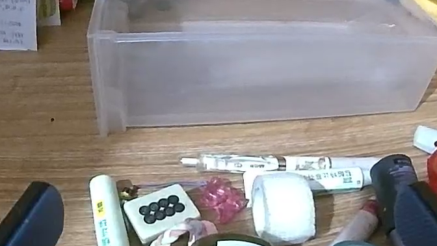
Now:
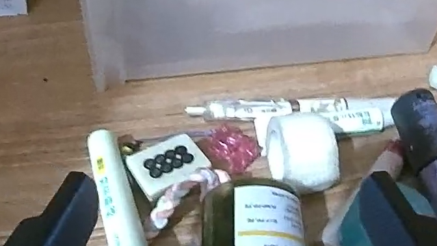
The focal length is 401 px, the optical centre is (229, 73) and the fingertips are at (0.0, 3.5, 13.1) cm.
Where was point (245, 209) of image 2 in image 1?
out of view
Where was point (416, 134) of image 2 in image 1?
[390, 197]
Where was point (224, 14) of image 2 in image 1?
[221, 70]
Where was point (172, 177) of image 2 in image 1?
[164, 224]
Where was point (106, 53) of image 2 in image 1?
[110, 101]
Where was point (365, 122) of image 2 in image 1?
[346, 180]
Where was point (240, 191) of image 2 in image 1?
[222, 244]
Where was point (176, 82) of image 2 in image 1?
[174, 132]
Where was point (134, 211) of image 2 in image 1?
out of view
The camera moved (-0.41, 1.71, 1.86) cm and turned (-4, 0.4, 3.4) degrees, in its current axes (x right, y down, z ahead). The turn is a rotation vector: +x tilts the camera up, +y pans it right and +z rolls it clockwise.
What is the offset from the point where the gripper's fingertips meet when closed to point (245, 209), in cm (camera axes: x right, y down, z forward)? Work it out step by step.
In image 1: out of view, so can't triangulate
Depth by eye ≈ 13.7 cm
Right of the camera ≈ 0.6 cm
Down from the camera ≈ 4.9 cm
Offset = (right, down, depth) − fingertips = (0.6, 4.9, 13.7) − (0.0, 3.5, 13.1) = (0.6, 1.4, 0.6) cm
Is that point where the fingertips would close? maybe
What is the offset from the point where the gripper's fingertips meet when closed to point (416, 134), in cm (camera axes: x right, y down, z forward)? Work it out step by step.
In image 1: (390, 197)
Lens distortion: significant, but it mostly cancels in the depth
Without the rotation = (390, 197) rotated by (4, -0.4, -3.4) degrees = (390, 157)
Parallax in x = 390 − 416 = -26 px
Pixels from centre = 390 − 229 = 161 px
Depth = (focal length × move right − pixels from centre × move ahead) ÷ parallax = (401 × (-0.41) − 161 × 1.86) ÷ (-26) = (-164.41 − 299.46) ÷ (-26) = -463.87 ÷ (-26) = 17.8 cm
Right of the camera ≈ 9.1 cm
Down from the camera ≈ 3.0 cm
Offset = (right, down, depth) − fingertips = (9.1, 3.0, 17.8) − (0.0, 3.5, 13.1) = (9.1, -0.5, 4.7) cm
Is that point where the fingertips would close? no
